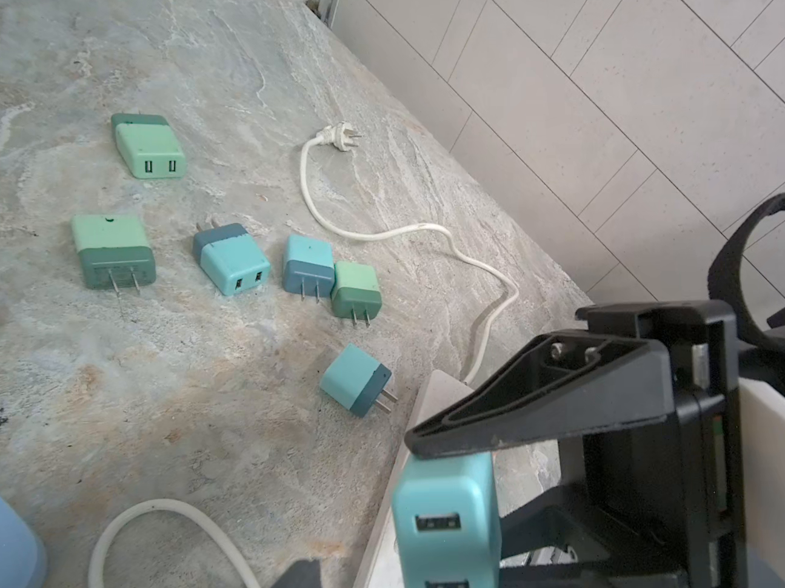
(1) how wide the blue cube socket seen at (x=231, y=259) is?
Solution: Roughly 44 millimetres
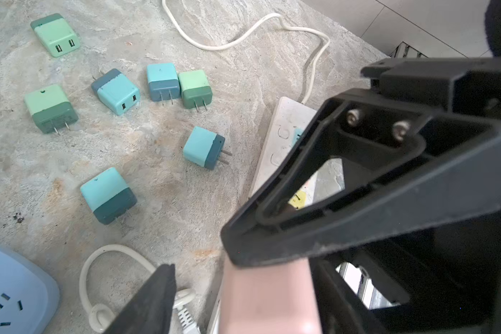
(2) how wide the blue square socket block seen at (x=117, y=92) is?
Solution: Roughly 43 millimetres
